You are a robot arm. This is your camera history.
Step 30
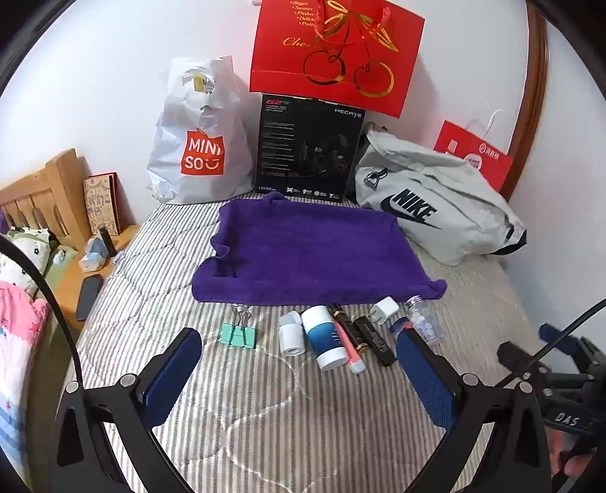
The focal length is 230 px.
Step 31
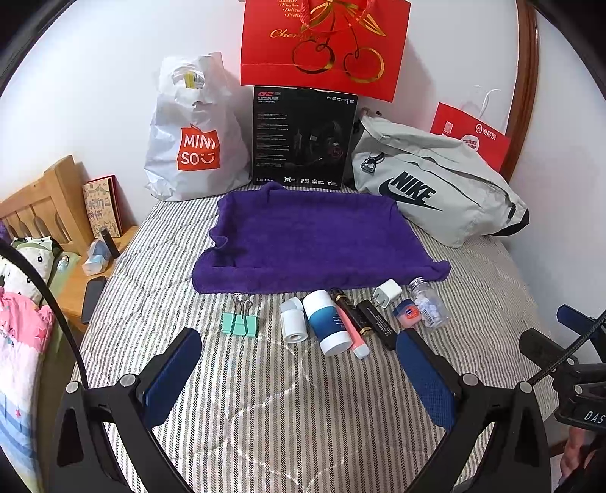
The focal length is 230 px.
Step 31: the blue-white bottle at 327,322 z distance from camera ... 0.254 m
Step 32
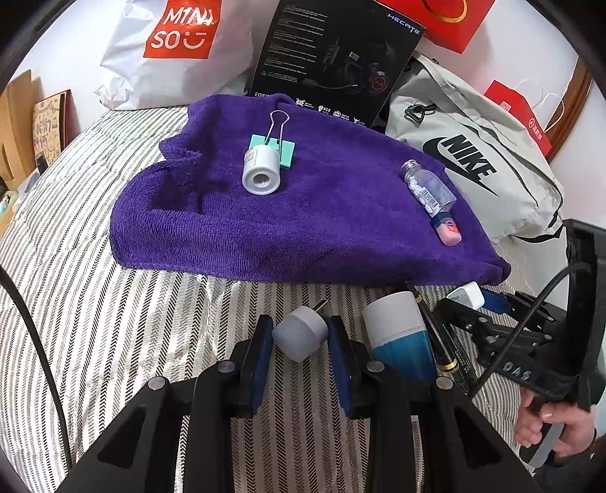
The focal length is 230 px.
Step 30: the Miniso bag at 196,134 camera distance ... 0.346 m
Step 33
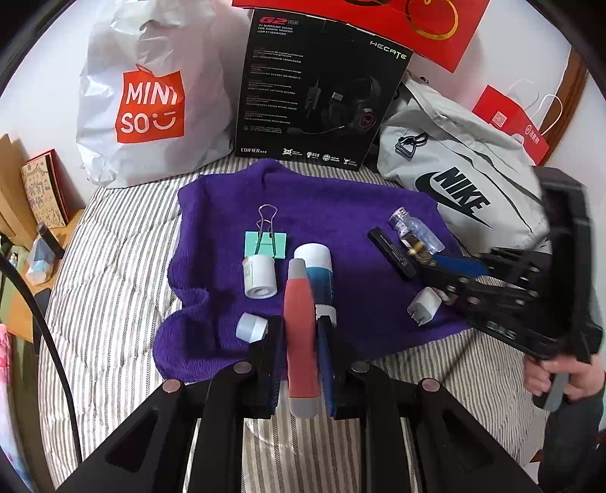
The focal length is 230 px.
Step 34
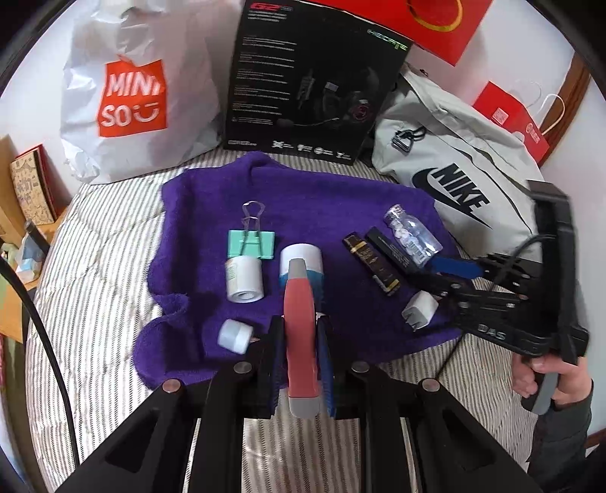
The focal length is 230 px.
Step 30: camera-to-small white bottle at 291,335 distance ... 0.261 m
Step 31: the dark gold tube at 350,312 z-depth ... 0.286 m
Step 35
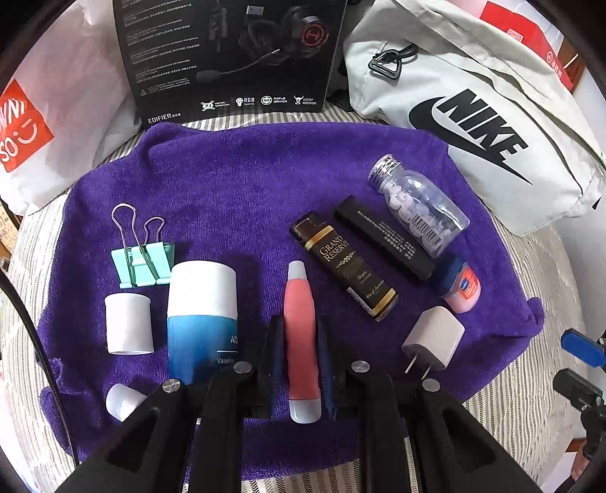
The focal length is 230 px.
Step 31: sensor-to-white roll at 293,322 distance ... 0.261 m
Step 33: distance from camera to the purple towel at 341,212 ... 0.295 m
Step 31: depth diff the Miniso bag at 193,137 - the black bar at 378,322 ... 0.070 m
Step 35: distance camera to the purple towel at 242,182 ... 0.164 m
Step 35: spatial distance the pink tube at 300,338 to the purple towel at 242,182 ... 0.119 m
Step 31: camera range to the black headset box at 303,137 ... 0.439 m
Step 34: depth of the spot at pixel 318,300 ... 0.181 m
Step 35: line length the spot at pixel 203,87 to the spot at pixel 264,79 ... 0.062 m
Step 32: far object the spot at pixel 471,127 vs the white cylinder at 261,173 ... the spot at pixel 471,127
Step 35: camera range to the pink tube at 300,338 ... 0.112 m
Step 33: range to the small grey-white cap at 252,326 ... 0.175 m
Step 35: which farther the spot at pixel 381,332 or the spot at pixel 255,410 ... the spot at pixel 381,332
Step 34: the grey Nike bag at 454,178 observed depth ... 0.269 m
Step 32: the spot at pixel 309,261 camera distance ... 0.130 m
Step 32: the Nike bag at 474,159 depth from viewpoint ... 0.257 m
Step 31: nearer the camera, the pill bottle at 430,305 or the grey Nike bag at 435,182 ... the pill bottle
